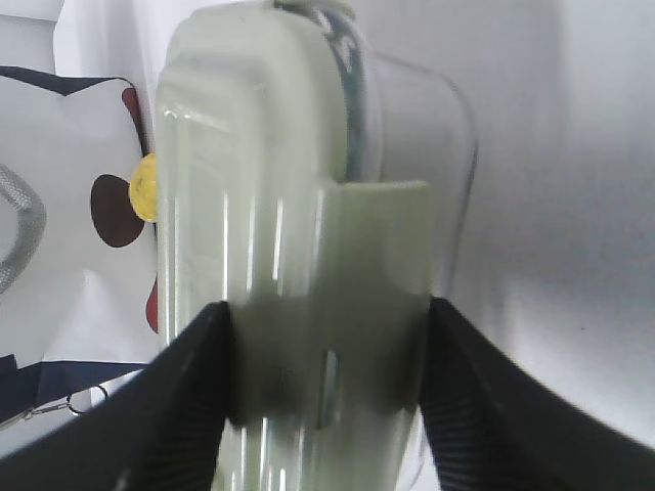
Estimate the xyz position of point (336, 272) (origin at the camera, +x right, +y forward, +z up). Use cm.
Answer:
(0.1, 9.4, -0.9)

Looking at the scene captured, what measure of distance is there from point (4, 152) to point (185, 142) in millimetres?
252

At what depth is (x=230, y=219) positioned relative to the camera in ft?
0.370

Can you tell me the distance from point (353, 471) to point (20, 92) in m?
0.351

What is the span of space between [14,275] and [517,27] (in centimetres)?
32.0

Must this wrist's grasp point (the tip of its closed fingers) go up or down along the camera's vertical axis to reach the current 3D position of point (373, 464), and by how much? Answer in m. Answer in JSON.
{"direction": "down", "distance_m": 0.026}

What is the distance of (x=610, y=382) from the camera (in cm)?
12.1

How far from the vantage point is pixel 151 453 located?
0.065m

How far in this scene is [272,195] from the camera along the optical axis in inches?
3.98

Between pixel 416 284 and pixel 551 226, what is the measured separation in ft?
0.162

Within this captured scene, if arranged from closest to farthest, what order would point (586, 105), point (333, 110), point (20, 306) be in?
point (333, 110) < point (586, 105) < point (20, 306)

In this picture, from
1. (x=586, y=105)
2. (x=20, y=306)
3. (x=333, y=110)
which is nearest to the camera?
(x=333, y=110)

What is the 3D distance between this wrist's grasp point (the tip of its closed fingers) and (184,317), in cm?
4.4

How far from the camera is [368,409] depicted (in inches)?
4.13

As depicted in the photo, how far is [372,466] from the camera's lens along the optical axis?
0.360ft

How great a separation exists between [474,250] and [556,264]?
0.026 m

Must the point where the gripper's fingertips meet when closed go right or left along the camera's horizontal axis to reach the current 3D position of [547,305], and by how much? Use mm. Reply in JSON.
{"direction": "right", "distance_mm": 58}

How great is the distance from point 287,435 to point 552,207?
85 mm

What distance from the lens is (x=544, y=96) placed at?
127 millimetres

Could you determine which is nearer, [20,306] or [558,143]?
[558,143]

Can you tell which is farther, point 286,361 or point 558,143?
point 558,143

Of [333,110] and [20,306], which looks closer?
[333,110]

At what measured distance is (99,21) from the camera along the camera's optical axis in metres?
0.507

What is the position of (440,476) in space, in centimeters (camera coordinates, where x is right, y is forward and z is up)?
(2.2, 10.3, -5.1)

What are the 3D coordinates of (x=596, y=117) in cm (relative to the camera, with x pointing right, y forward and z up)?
(6.1, 11.7, 2.5)

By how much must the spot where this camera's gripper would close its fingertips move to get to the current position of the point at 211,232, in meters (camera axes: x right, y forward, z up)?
(-0.028, 0.001, 0.024)

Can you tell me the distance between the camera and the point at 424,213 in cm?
9.8
